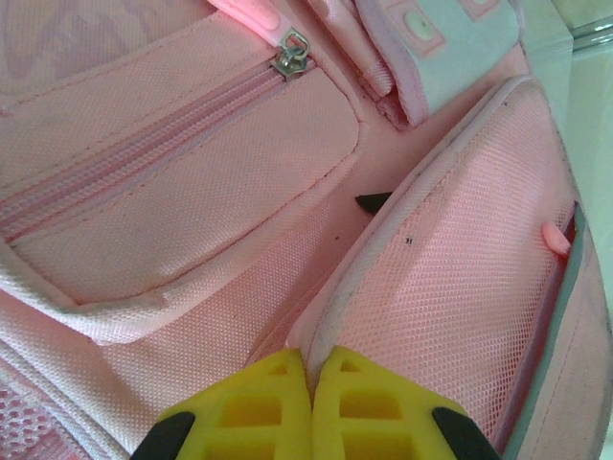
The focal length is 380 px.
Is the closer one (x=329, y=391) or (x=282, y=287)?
(x=329, y=391)

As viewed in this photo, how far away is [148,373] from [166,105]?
77mm

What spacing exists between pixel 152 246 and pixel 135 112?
4.0 centimetres

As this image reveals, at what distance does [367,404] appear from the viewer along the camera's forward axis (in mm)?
72

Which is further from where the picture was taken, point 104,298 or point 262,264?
point 262,264

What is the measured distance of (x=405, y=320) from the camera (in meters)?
0.107

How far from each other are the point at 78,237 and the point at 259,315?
0.182 ft

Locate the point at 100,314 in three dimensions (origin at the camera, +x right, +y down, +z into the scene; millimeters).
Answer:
(-50, 21, 91)

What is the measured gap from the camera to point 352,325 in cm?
9.7

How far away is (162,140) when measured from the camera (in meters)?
0.111

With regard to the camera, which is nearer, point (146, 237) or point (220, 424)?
point (220, 424)

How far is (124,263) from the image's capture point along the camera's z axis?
9.8 centimetres

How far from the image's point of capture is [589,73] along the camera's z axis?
0.601 m

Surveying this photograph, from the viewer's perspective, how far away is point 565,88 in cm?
56.5

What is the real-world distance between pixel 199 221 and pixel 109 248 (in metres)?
0.024

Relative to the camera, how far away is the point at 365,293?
101 millimetres

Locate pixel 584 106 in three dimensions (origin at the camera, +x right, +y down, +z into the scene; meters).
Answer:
(0.446, -0.197, 0.598)

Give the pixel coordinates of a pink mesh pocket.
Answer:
(461, 268)
